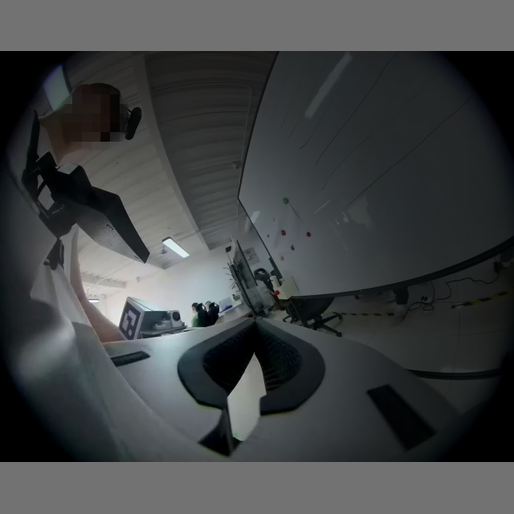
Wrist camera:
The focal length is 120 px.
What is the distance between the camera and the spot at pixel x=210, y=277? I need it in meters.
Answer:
3.84
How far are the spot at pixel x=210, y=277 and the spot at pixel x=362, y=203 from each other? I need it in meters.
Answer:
4.12
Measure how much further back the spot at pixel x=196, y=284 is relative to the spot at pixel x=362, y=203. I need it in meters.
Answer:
3.44
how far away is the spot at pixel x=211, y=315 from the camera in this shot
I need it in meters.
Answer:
2.66
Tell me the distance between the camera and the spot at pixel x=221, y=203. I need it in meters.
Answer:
2.72
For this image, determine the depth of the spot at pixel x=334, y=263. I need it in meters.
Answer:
0.45
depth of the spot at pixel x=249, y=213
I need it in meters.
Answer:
0.96
